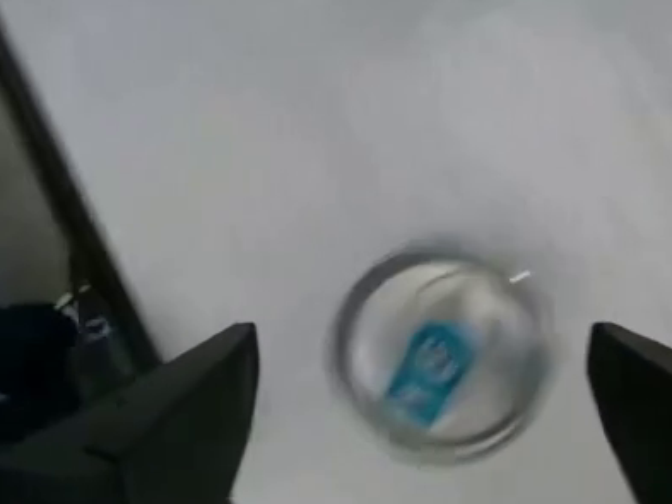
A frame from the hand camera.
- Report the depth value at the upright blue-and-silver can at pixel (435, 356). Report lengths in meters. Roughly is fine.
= 0.27
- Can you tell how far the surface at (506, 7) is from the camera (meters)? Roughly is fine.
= 0.25
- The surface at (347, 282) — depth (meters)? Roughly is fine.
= 0.28
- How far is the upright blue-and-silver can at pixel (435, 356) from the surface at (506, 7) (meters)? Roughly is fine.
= 0.17
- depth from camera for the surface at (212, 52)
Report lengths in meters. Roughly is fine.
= 0.29
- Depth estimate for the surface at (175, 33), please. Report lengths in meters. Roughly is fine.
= 0.29
